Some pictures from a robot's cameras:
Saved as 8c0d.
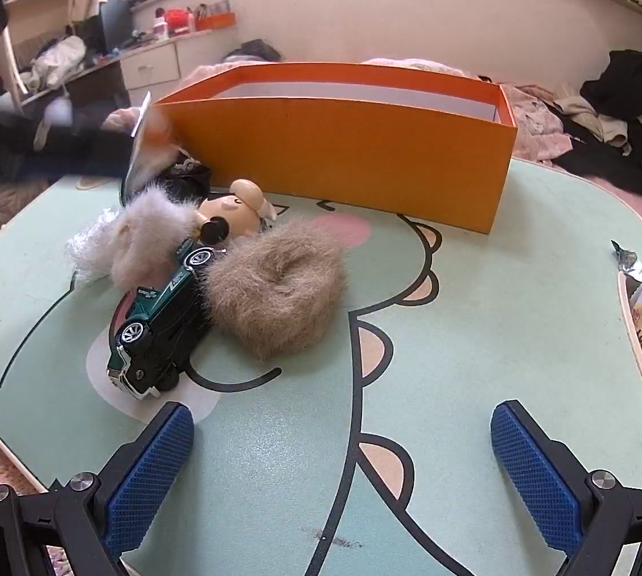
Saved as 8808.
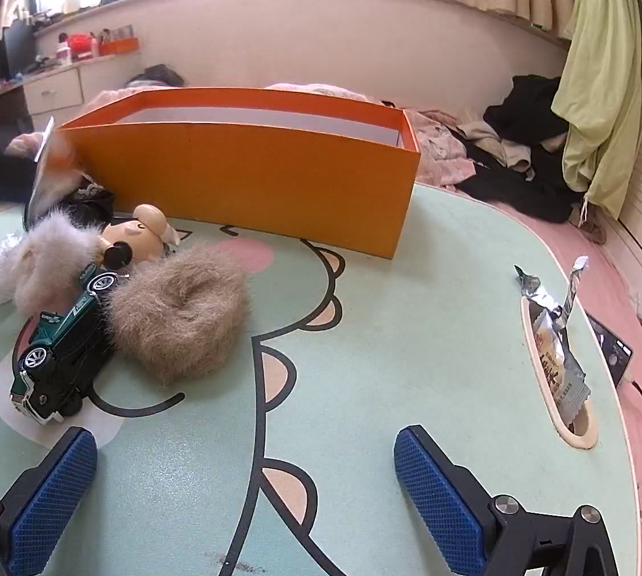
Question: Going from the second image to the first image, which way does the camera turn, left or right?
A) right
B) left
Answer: B

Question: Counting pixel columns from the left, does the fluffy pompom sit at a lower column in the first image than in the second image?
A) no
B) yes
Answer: A

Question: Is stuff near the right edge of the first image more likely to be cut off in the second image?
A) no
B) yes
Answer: A

